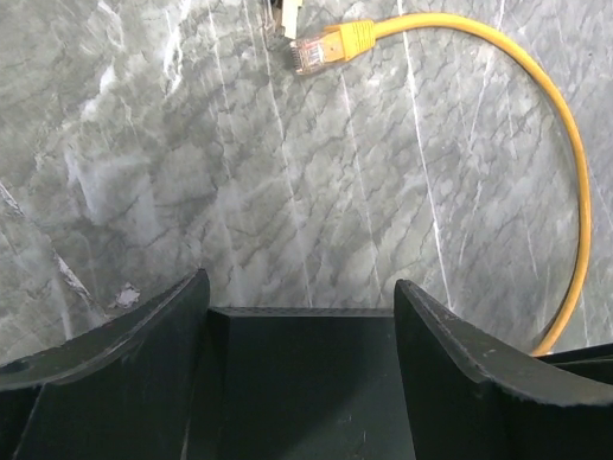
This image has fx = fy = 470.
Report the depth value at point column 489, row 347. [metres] 0.088 metres
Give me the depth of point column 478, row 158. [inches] 9.4 inches
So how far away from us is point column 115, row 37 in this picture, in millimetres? 143 millimetres
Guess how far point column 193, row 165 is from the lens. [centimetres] 15.5 centimetres
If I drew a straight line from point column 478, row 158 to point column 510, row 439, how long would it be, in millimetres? 202 millimetres
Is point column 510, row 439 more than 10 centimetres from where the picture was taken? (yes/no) No
